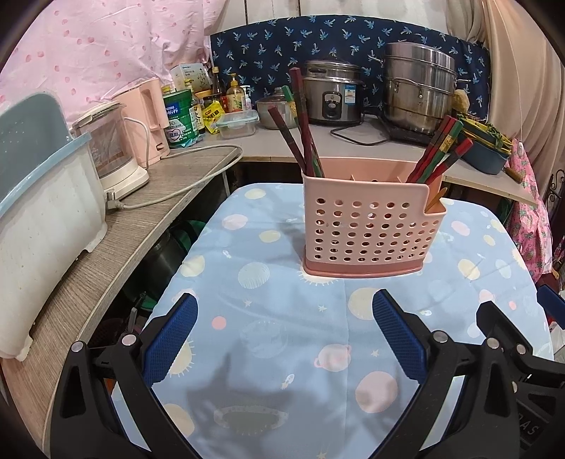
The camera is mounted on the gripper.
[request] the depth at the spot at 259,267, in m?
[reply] 0.313
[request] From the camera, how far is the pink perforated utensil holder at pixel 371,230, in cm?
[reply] 23.5
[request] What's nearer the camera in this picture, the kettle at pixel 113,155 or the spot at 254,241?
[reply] spot at 254,241
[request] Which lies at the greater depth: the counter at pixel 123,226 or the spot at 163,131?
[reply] spot at 163,131
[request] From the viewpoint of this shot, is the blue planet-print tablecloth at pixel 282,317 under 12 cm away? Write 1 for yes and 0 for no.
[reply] 0
